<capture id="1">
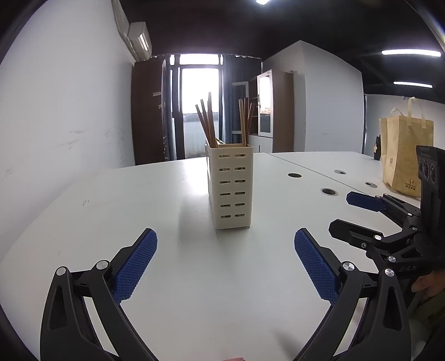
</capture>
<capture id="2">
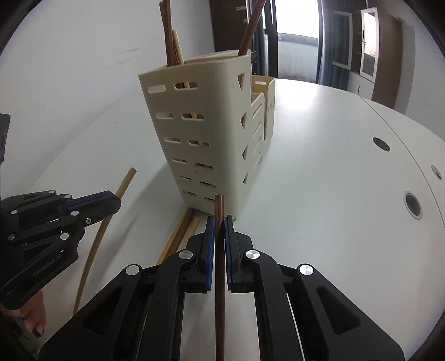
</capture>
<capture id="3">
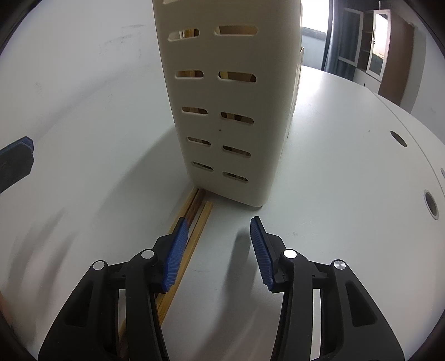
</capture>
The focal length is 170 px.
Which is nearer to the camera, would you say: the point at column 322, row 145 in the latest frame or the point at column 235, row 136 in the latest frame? the point at column 235, row 136 in the latest frame
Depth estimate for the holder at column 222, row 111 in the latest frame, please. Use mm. 90 millimeters
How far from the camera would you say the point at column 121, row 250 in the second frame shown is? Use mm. 178 millimeters
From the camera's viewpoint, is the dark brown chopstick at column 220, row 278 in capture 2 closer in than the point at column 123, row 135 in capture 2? yes
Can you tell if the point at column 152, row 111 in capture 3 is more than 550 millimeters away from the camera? no
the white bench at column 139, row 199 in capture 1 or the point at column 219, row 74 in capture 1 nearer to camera the white bench at column 139, row 199 in capture 1
